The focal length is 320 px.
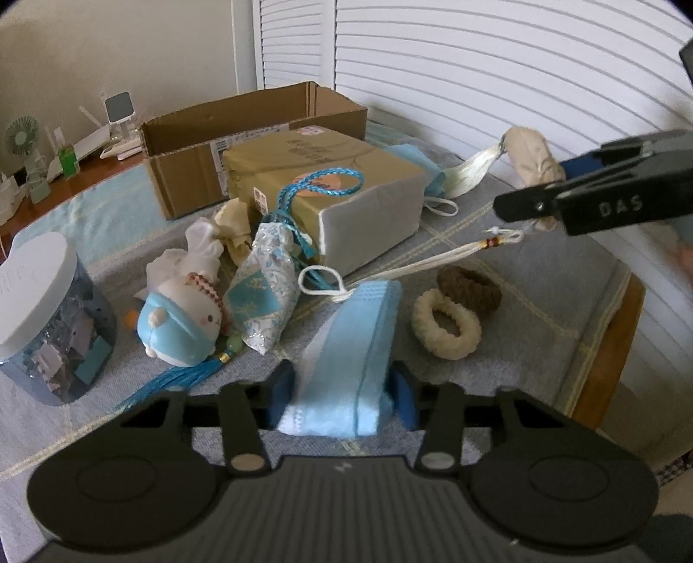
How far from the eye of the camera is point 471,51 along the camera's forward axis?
0.280 m

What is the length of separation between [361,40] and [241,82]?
578mm

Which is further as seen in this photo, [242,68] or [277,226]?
[242,68]

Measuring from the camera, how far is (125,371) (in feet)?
0.541

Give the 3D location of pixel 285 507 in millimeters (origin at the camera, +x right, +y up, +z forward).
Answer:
(-10, -38, 47)

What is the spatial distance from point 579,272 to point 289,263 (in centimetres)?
23.5

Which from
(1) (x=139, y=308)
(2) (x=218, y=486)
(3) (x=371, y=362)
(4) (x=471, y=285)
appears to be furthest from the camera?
(1) (x=139, y=308)

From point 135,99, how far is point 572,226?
1.009 m

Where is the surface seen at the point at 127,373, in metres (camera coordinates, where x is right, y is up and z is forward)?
(-0.133, -0.050, 0.164)

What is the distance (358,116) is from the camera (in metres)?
0.297

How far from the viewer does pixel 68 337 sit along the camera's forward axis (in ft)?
0.451

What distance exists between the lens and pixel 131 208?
289 mm

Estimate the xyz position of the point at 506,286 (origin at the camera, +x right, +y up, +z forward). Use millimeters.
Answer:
(118, 4, 213)

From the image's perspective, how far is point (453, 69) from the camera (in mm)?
314

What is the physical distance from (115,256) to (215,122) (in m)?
0.207

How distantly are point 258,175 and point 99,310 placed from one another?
0.142 meters

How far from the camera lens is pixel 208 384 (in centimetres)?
16.2

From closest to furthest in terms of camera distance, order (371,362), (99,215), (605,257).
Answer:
(371,362), (605,257), (99,215)

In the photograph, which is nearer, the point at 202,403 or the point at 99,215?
the point at 202,403

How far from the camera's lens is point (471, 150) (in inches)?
14.21

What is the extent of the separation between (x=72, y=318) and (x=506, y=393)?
21.6 cm

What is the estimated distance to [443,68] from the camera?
0.326 metres

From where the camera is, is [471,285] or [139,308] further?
[139,308]
